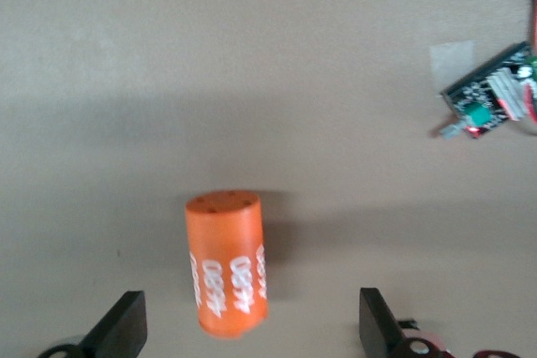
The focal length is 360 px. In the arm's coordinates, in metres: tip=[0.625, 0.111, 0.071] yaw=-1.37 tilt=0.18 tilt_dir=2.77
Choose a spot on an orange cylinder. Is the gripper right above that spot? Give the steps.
Orange cylinder: pixel (225, 238)
Spot straight below the gripper: (274, 223)
Error right in the picture ~ -0.024 m
Error up in the picture ~ 0.008 m (as if seen from straight overhead; perspective puts the point's pixel below the landing spot)
Picture right, in the arm's axes = (cos(yaw), sin(yaw)) = (cos(-1.37), sin(-1.37)) = (0.199, -0.980)
Picture up, in the arm's axes = (-sin(yaw), cos(yaw)) = (0.980, 0.199)
Move = error right * picture right + error up * picture up = -0.024 * (0.199, -0.980) + 0.008 * (0.980, 0.199) = (0.003, 0.025) m
Goal = tip + move = (0.625, 0.111) + (0.003, 0.025) = (0.628, 0.136) m
Distance to move = sqrt(0.003**2 + 0.025**2) = 0.025 m
Lined up (within 0.02 m)? 0.025 >= 0.02, so no
